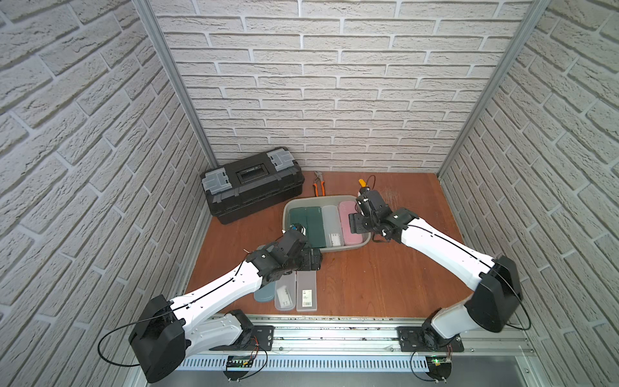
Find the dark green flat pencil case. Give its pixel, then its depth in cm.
(315, 233), 97.9 cm
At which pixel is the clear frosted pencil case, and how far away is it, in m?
(332, 232), 0.995 m
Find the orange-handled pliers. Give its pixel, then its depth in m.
(319, 179), 1.199 m
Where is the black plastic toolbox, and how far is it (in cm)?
(236, 192), 93.0 cm
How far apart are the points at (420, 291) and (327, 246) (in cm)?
38.2
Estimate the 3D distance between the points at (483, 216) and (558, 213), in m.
0.30
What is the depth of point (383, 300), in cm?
84.3
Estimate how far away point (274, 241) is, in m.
0.64
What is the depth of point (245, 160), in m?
1.04
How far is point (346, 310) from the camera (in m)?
0.82
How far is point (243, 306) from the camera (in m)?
0.82
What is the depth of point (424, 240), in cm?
52.5
